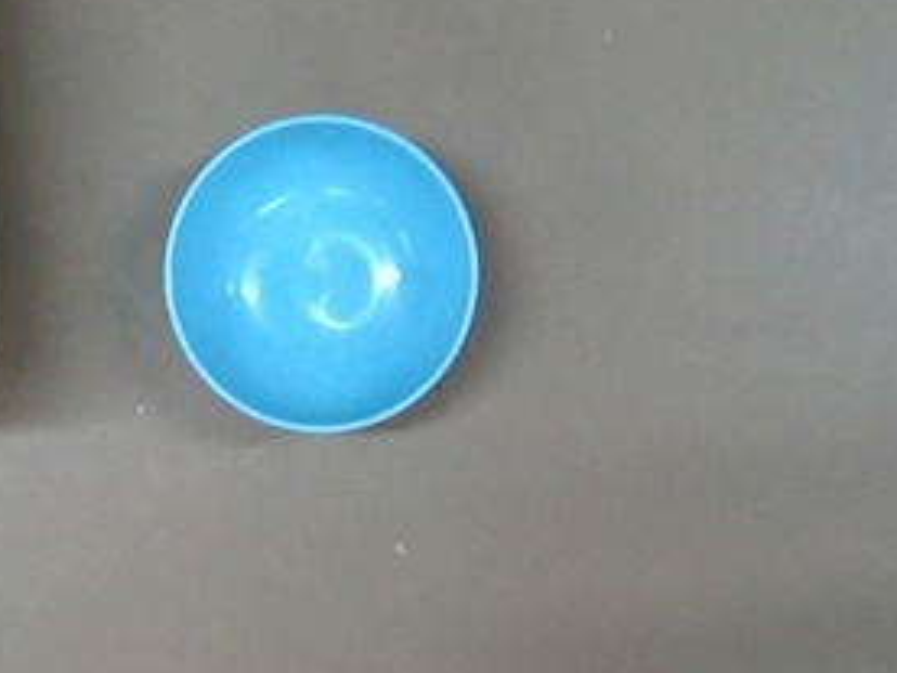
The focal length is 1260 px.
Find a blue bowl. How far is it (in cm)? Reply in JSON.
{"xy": [323, 251], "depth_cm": 57.8}
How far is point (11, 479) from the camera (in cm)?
60.7
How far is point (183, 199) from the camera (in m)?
0.542
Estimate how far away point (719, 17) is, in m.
0.576
